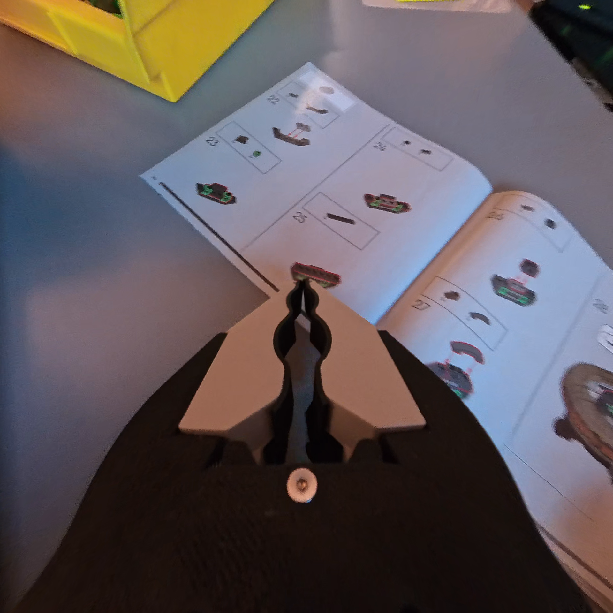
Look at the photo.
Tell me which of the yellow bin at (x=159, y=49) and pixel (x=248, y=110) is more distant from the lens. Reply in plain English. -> Measured from the camera, the farther of the yellow bin at (x=159, y=49) and pixel (x=248, y=110) is pixel (x=248, y=110).
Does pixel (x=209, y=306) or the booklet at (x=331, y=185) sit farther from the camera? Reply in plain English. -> Between pixel (x=209, y=306) and the booklet at (x=331, y=185), the object deeper in the scene is the booklet at (x=331, y=185).
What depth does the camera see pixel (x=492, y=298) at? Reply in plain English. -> The distance from the camera to pixel (x=492, y=298) comes out to 0.159 m.
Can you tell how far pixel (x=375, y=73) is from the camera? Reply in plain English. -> Pixel (x=375, y=73) sits 0.230 m from the camera.
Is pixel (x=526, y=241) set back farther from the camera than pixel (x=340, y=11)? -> No
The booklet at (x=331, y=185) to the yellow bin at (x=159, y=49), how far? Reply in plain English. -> The vector from the booklet at (x=331, y=185) to the yellow bin at (x=159, y=49) has a length of 0.145 m.
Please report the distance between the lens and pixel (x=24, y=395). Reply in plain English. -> The camera sees pixel (x=24, y=395) at a depth of 0.142 m.
